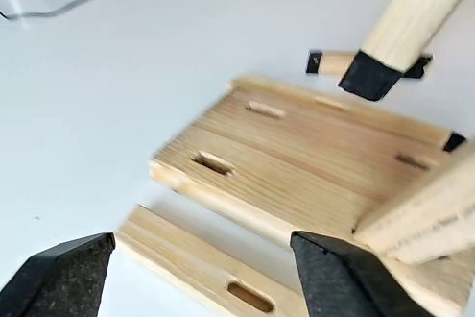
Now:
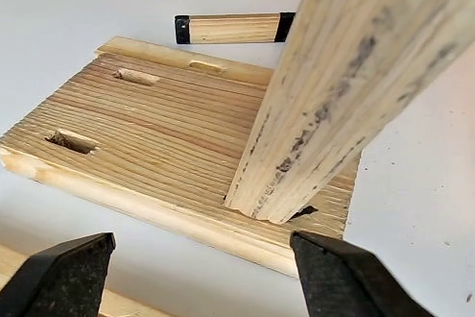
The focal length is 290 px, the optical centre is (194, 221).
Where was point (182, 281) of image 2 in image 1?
hidden
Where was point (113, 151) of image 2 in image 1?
[247, 175]
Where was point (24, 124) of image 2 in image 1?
[173, 144]
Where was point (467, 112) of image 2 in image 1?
out of view
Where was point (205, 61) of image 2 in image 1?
[329, 101]
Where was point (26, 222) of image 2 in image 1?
[171, 222]
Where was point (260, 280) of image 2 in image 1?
hidden
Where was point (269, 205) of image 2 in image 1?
[402, 242]
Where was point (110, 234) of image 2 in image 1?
on the gripper
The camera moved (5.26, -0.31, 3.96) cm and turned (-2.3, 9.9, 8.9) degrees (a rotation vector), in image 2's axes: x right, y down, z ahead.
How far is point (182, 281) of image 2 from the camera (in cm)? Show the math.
Match in image 1: hidden, so can't triangulate
Estimated depth ≈ 17.1 cm
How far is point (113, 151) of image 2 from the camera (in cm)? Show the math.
Match in image 1: (247, 175)
Lens distortion: small
With the camera's turn undone = (247, 175) rotated by (2.3, -9.9, -8.9) degrees = (188, 160)
Shift in x = 188 - 113 = 75 px
Pixels from centre = 188 - 194 = -6 px
Depth = (focal length × move right - pixels from centre × move ahead) / shift = (290 × 5.26 - (-6) × 3.96) / 75 = (1525.4 - (-23.76)) / 75 = 1549.16 / 75 = 20.7 cm
